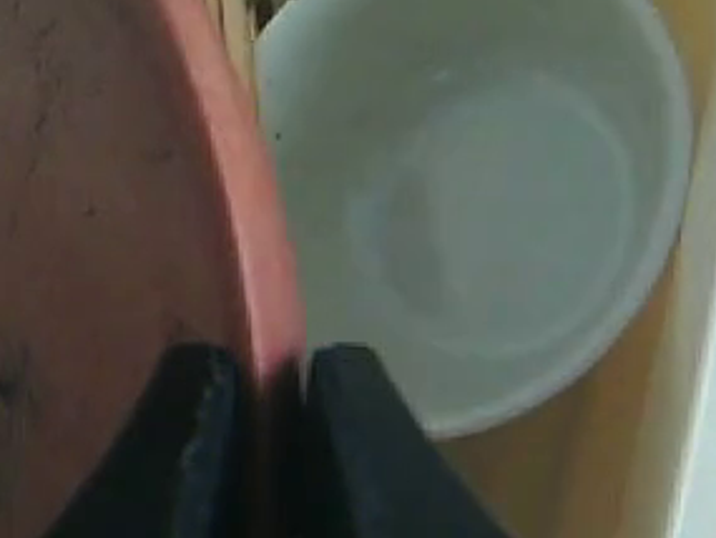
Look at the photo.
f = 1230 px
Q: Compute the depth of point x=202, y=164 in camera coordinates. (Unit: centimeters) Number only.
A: 10.8
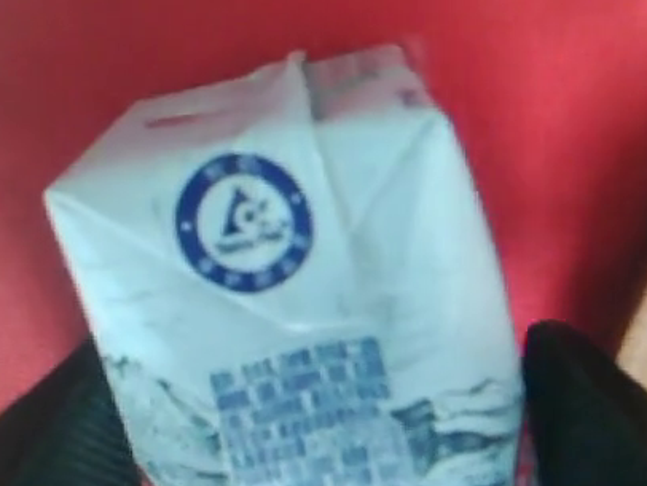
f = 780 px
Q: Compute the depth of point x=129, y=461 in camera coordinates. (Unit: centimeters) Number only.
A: 10.9
